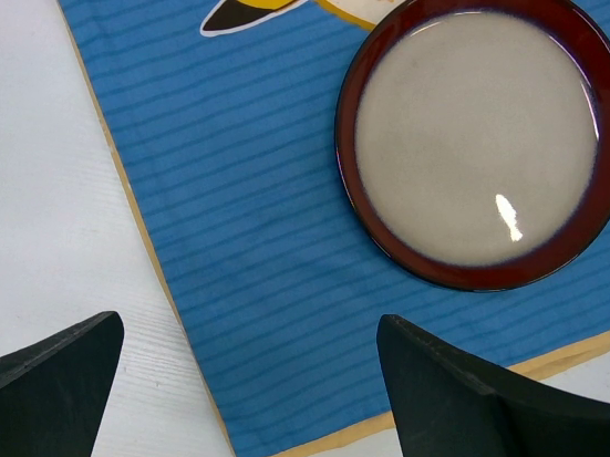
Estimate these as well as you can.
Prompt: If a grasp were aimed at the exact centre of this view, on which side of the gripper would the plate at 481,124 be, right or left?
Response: Right

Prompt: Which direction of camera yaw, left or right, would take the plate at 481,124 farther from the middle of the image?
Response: Left

